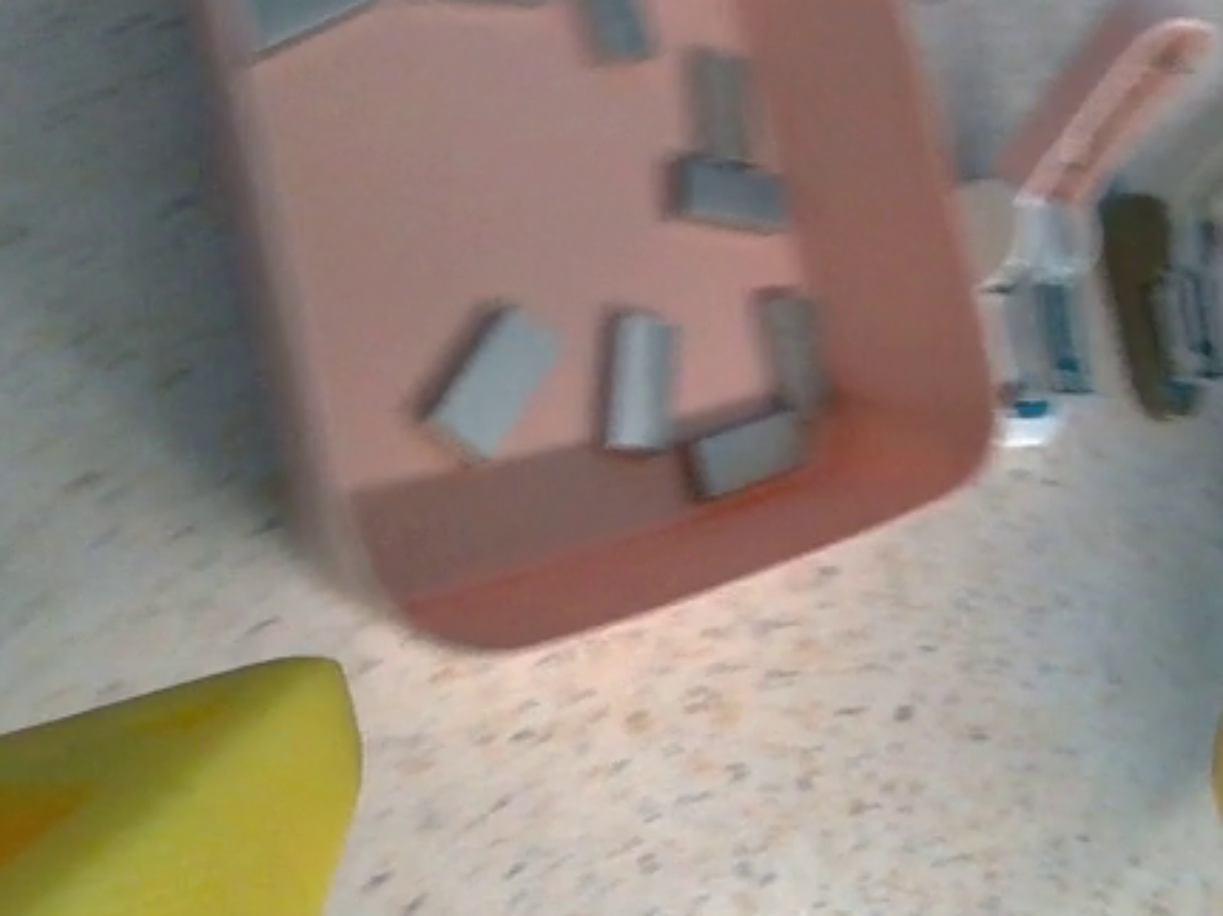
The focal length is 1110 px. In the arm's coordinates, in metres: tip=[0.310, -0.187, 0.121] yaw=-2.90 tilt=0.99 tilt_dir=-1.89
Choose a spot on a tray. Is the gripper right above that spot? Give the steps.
Tray: pixel (658, 561)
Where the gripper would land: (354, 701)
Gap right in the image ≈ 0.042 m
Gap up in the image ≈ 0.023 m
Image right, in the arm's axes = (cos(yaw), sin(yaw)) = (cos(-2.90), sin(-2.90)) = (-0.971, -0.239)
Image up, in the arm's axes = (-sin(yaw), cos(yaw)) = (0.239, -0.971)
Move = gap right * image right + gap up * image up = 0.042 * (-0.971, -0.239) + 0.023 * (0.239, -0.971) = (-0.035, -0.032) m
Goal = tip + move = (0.310, -0.187) + (-0.035, -0.032) = (0.275, -0.219) m
Length of the move = sqrt((-0.035)^2 + (-0.032)^2) = 0.047 m
Lined up (within 0.02 m)? 0.047 >= 0.02, so no
